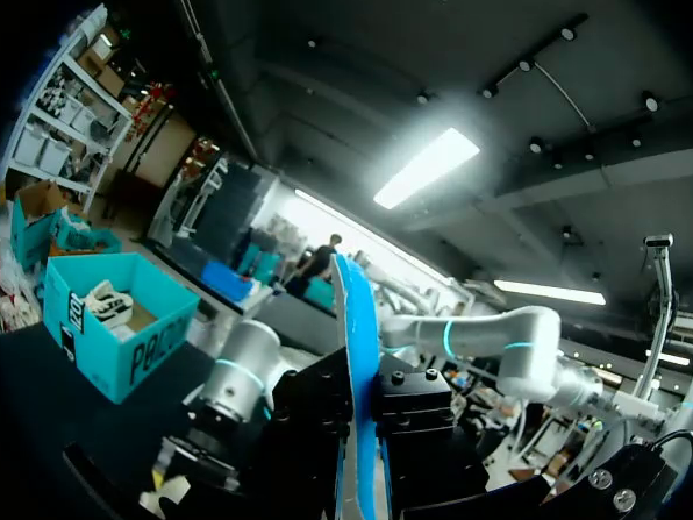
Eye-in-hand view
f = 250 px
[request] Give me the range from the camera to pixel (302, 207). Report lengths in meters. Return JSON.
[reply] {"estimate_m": 4.479}
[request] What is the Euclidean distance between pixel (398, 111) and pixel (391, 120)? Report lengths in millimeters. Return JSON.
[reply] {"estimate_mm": 196}
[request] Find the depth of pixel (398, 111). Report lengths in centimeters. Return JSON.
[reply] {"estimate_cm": 222.3}
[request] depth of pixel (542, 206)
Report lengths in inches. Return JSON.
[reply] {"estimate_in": 83.9}
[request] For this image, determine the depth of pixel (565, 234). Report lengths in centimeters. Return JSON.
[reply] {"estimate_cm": 213.2}
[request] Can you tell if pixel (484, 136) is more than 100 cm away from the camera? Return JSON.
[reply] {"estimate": true}
